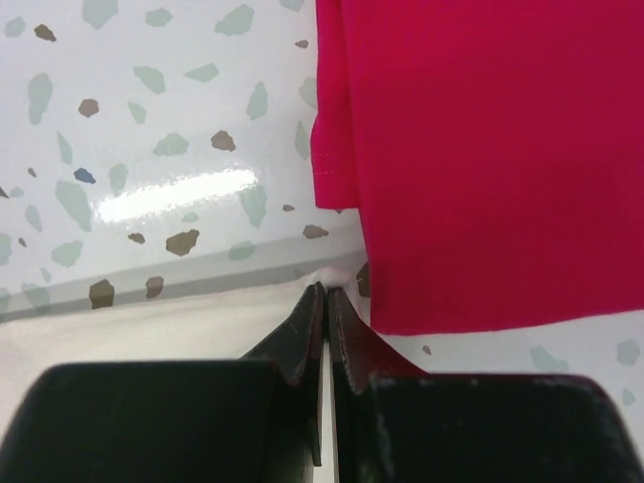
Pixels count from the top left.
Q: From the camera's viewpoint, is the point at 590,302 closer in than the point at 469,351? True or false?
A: True.
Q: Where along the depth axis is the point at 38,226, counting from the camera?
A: 199 mm.
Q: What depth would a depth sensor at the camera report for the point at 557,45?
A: 125 mm.
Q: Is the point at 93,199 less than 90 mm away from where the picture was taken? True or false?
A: False.
